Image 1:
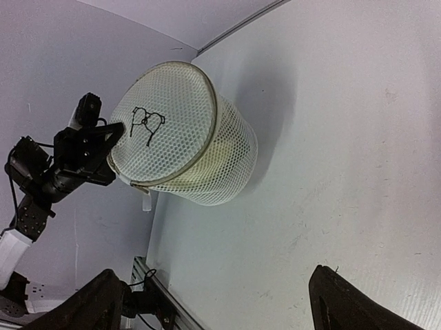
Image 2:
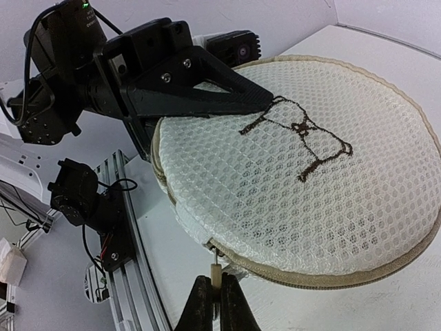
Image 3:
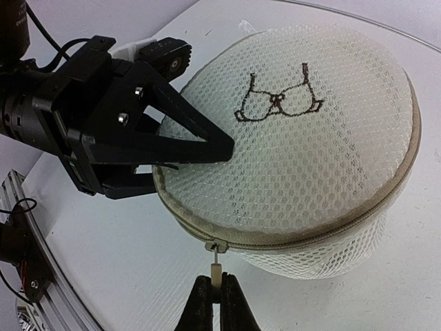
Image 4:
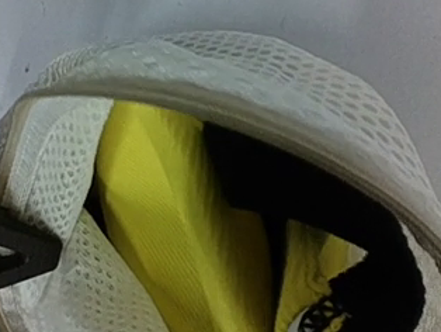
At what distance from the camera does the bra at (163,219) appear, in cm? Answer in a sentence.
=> Along the camera's viewing axis, the bra at (163,219) is 15.6 centimetres out.
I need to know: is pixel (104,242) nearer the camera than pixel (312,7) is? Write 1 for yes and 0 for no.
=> 1
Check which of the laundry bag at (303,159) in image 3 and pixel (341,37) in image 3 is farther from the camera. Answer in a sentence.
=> Of the laundry bag at (303,159) in image 3 and pixel (341,37) in image 3, the more remote from the camera is pixel (341,37) in image 3.
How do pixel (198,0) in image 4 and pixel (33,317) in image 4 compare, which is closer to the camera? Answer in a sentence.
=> Of the two, pixel (198,0) in image 4 and pixel (33,317) in image 4, the one nearest the camera is pixel (33,317) in image 4.
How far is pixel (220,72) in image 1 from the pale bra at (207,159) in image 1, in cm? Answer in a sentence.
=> A straight line from pixel (220,72) in image 1 to the pale bra at (207,159) in image 1 would be 38.0 centimetres long.
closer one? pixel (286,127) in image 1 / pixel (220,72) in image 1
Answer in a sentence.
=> Between pixel (286,127) in image 1 and pixel (220,72) in image 1, the lens is nearest to pixel (286,127) in image 1.
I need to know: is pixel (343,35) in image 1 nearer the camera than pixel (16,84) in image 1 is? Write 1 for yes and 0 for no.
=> 1
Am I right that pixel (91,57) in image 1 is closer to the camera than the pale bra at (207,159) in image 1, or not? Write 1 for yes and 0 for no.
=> 0
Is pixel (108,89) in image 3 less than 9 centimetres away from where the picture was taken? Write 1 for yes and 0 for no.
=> 0
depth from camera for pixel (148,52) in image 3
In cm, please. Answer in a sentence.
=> Along the camera's viewing axis, pixel (148,52) in image 3 is 17.0 centimetres out.
